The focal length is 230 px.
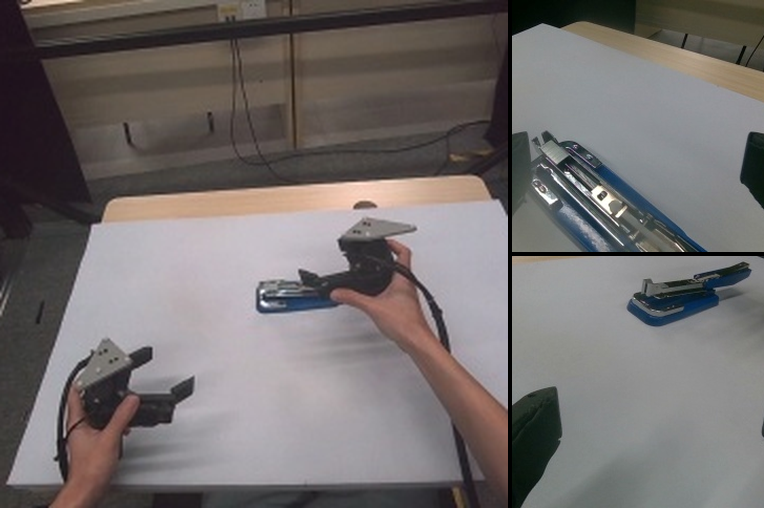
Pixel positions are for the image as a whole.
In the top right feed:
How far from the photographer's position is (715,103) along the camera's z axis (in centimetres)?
25.9

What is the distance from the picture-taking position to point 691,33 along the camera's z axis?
55.14 inches

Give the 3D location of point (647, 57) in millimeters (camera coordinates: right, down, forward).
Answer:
(14, -116, 387)

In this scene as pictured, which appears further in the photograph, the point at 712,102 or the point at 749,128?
the point at 712,102

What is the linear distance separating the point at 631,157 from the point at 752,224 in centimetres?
10.2

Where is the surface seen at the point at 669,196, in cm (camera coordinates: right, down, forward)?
(2.4, 5.4, 17.8)

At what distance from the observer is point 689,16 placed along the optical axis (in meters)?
1.349

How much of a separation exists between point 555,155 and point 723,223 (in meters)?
0.128

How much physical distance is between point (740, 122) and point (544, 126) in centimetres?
20.0

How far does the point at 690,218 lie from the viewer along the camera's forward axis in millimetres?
166

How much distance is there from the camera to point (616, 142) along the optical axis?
0.220 m

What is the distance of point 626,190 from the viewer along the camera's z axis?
0.171 meters

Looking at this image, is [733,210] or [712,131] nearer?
[733,210]

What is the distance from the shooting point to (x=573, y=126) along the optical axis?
23.6 cm

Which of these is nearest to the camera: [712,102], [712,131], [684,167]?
[684,167]

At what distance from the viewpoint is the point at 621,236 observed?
127 millimetres

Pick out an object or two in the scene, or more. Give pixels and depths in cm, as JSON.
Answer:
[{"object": "shiny staple channel", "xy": [602, 195], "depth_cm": 14.5}]

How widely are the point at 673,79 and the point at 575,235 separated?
217mm
